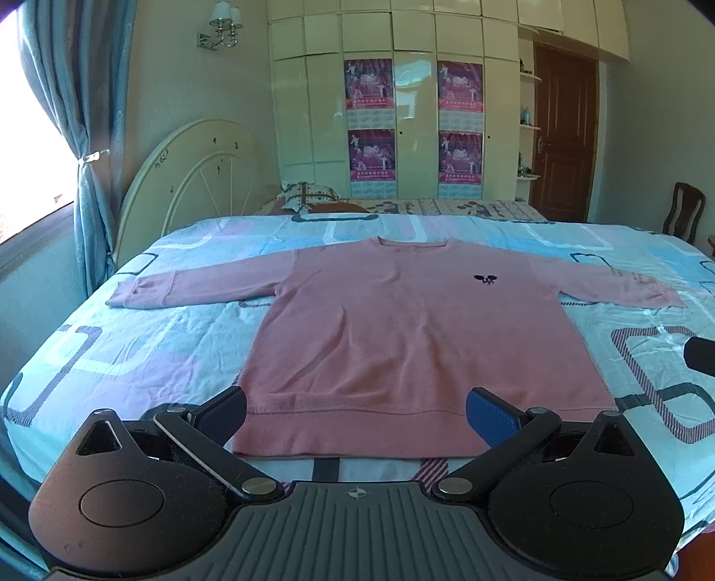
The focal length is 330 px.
What distance separates pixel (371,44) from the camera? about 207.2 cm
What distance separates pixel (315,166) from the camera? about 268.0 cm
What distance separates pixel (128,193) from the camera? about 93.1 cm
What distance separates pixel (305,261) from the camera? about 69.0 cm
What distance separates pixel (88,439) from the camera? about 6.4 cm
